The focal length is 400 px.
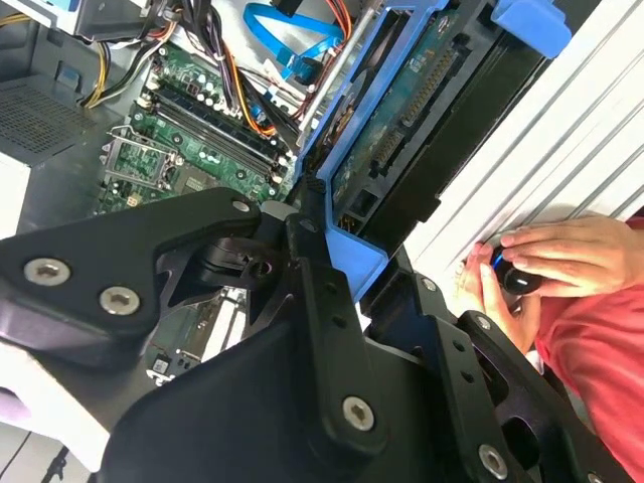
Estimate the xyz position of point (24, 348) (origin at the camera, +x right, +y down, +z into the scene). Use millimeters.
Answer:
(-46, 17, 62)

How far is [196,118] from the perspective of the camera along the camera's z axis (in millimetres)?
394

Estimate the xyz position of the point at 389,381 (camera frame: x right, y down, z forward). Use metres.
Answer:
(0.014, 0.029, 0.082)

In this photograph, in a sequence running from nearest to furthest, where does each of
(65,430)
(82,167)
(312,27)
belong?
(65,430), (312,27), (82,167)

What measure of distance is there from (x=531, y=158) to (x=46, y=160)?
462mm

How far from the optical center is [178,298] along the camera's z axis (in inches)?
3.88

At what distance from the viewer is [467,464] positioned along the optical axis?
0.213ft

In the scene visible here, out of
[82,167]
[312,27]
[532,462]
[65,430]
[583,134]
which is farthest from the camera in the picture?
[583,134]

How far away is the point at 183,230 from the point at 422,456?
0.065m

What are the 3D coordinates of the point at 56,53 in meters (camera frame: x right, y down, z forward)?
(-0.260, -0.184, 0.389)

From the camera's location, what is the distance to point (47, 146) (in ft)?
1.040

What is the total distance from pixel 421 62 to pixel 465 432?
99mm

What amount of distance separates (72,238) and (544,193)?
0.489 meters

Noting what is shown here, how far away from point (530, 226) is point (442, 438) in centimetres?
44.0

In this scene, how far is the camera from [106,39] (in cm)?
26.8

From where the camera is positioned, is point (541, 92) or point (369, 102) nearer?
point (369, 102)

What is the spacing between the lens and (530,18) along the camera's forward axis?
0.093 meters

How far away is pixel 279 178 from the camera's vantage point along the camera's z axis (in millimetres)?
416

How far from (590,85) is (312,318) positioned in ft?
1.476

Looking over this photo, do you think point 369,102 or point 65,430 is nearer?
point 65,430

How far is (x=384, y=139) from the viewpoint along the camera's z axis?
0.122 metres

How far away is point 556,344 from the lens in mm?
691

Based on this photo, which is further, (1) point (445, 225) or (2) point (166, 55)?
(1) point (445, 225)
